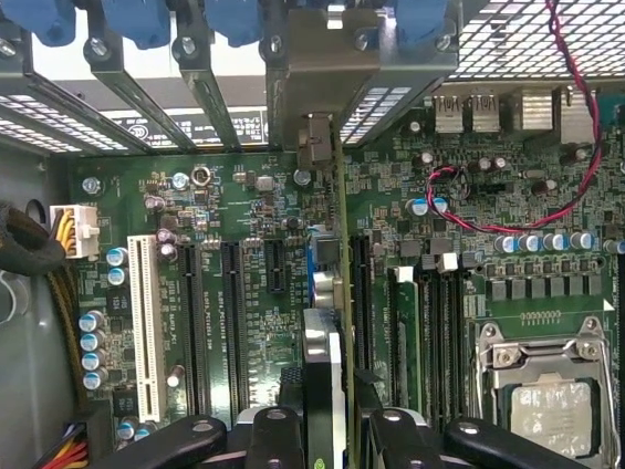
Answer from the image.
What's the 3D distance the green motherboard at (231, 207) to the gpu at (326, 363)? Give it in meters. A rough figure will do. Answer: 0.11
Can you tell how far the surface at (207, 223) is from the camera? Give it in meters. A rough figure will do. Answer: 0.21
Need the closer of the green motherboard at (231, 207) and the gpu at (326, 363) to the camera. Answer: gpu
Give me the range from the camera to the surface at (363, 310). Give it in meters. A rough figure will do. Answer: 0.21
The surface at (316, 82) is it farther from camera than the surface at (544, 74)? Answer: No
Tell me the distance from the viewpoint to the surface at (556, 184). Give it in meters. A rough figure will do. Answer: 0.22
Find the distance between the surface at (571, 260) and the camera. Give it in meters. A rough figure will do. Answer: 0.23
